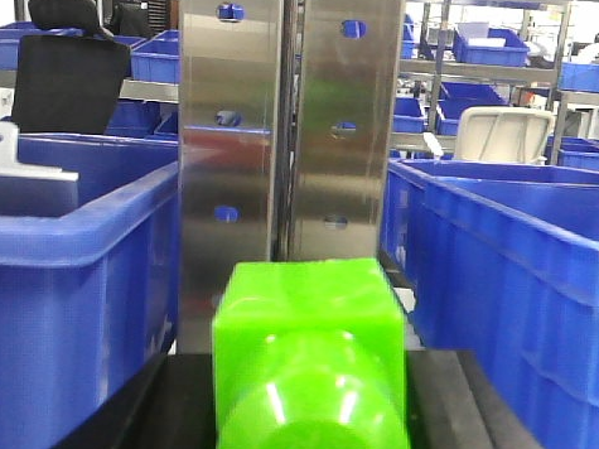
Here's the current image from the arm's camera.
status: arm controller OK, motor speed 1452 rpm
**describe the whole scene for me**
A bright green, glossy object sits at the bottom center, right in front of the camera, with dark gripper parts on either side. Behind it are large blue bins to the left and right, with tall metal panels with holes standing between them. Metal shelving with more blue bins fills the background.

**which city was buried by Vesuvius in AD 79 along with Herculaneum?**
Pompeii

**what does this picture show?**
A close-up of a shiny green object at a gripper, with blue bins, metal panels and storage racks behind it.

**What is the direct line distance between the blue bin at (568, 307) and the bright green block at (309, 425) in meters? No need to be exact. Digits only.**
0.28

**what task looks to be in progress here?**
Probably picking or moving a green item among bins.

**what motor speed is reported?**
1452 rpm

